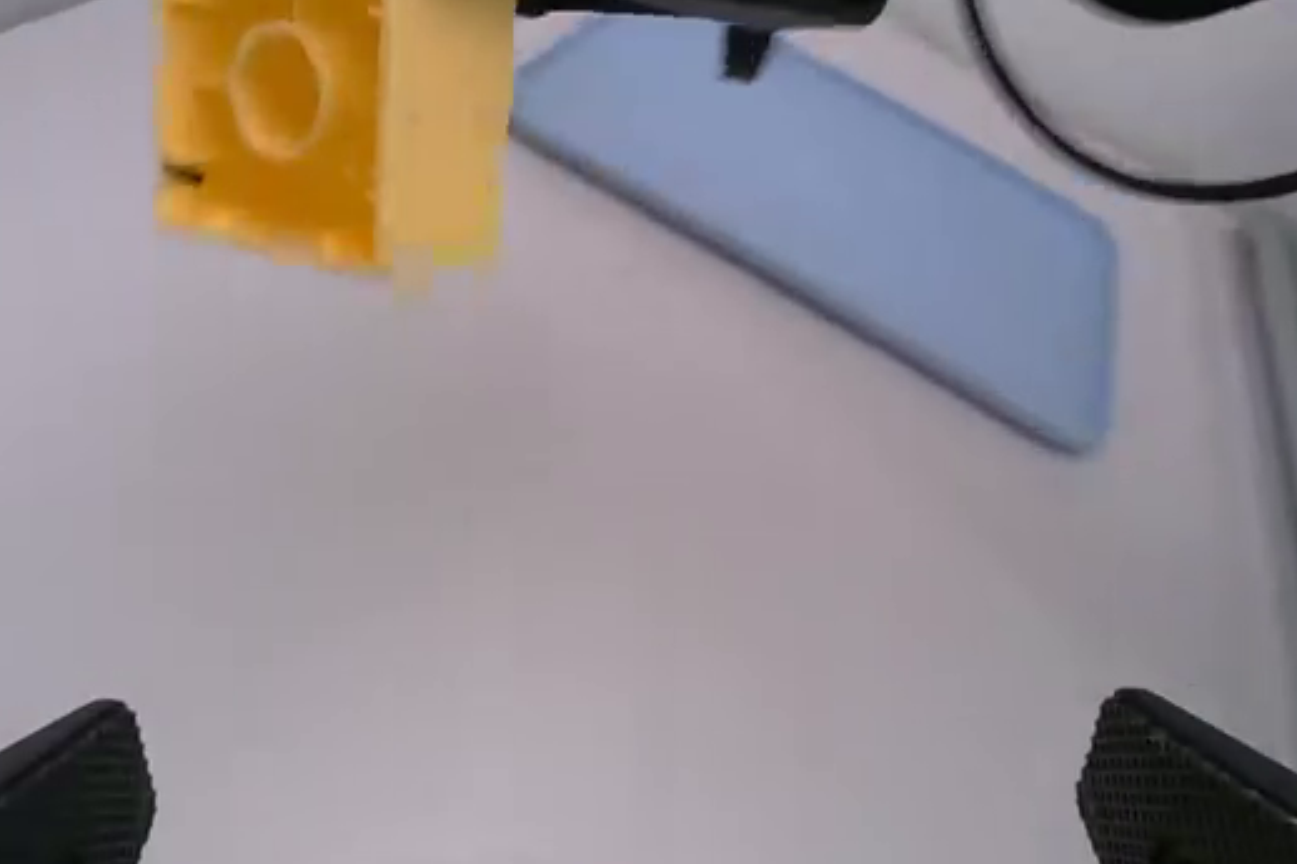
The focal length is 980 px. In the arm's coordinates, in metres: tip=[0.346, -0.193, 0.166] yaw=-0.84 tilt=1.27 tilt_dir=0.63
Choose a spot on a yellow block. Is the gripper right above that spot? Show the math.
Yellow block: at (281, 33)
Spot straight below the gripper: below the image
Error right in the image: about -0.044 m
Error up in the image: about 0.045 m
Image right, in the arm's axes = (cos(yaw), sin(yaw)) = (cos(-0.84), sin(-0.84)) = (0.667, -0.745)
Image up, in the arm's axes = (-sin(yaw), cos(yaw)) = (0.745, 0.667)
Move = error right * image right + error up * image up = -0.044 * (0.667, -0.745) + 0.045 * (0.745, 0.667) = (0.004, 0.063) m
Target = tip + move = (0.346, -0.193) + (0.004, 0.063) = (0.350, -0.130) m
Length of the move = sqrt(0.004^2 + 0.063^2) = 0.063 m
Lined up (within 0.02 m)? 0.063 >= 0.02, so no
